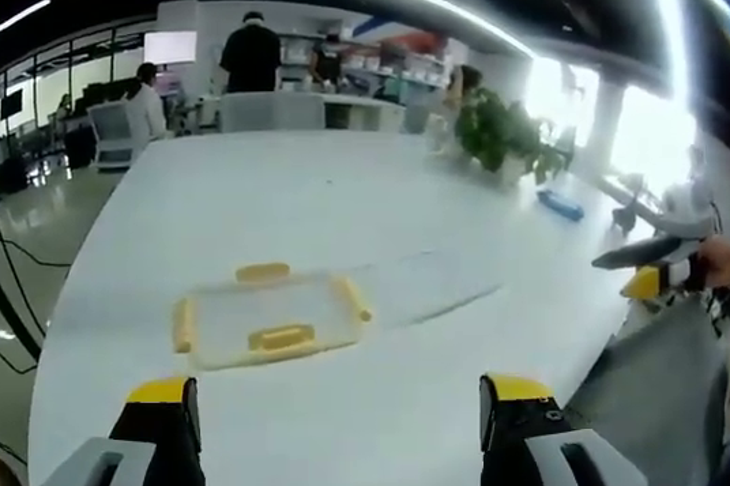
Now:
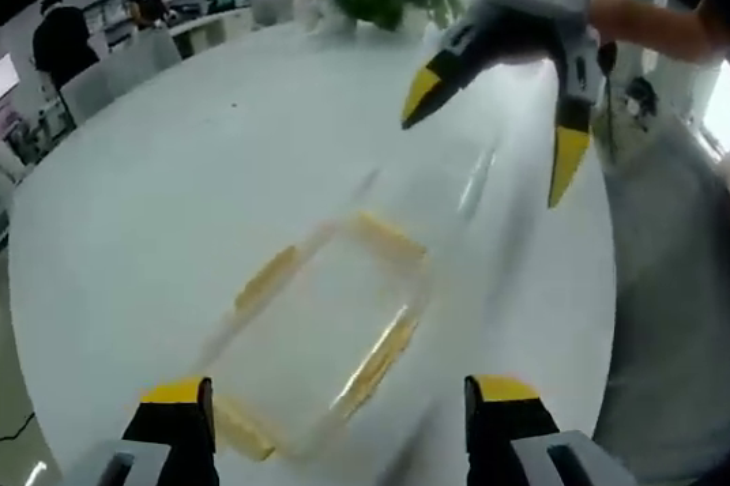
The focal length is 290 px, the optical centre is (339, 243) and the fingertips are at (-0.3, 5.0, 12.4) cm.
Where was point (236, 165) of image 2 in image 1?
[305, 216]
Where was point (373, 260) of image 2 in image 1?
[331, 305]
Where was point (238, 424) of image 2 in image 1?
[185, 332]
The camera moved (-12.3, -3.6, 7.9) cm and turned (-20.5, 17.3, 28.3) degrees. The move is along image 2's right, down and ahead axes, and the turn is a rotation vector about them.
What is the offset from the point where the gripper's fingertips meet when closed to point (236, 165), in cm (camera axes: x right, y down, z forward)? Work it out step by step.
Match in image 1: (305, 216)
Lens distortion: too large to triangulate
Estimated depth ~ 31.8 cm
Right of the camera ~ -12.2 cm
Down from the camera ~ -9.3 cm
From the fingertips = (right, down, depth) - fingertips = (-12.2, -9.3, 31.8) - (-0.3, 5.0, 12.4) = (-11.9, -14.3, 19.4) cm
Between the fingers? no
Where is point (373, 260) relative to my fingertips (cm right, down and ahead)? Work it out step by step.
Match in image 1: (331, 305)
Lens distortion: small
Corrected for the turn = (331, 305) rotated by (20.5, -17.3, -28.3) degrees = (250, 222)
Disparity in x = 250 - 373 = -123 px
Pixels from centre = 250 - 339 = -89 px
Depth = (focal length * move right - pixels from centre * move ahead) / disparity = (290 * (-12.3) - (-89) * 7.9) / (-123) = (-3567 - (-703.1)) / (-123) = -2863.9 / (-123) = 23.3 cm
Right of the camera = (x - centre x) * depth / focal length = (373 - 339) * 23.3 / 290 = 2.7 cm
Down from the camera = (y - centre y) * depth / focal length = (260 - 243) * 23.3 / 290 = 1.4 cm
From the fingertips = (right, down, depth) - fingertips = (2.7, 1.4, 23.3) - (-0.3, 5.0, 12.4) = (3.0, -3.6, 10.9) cm
Between the fingers? no
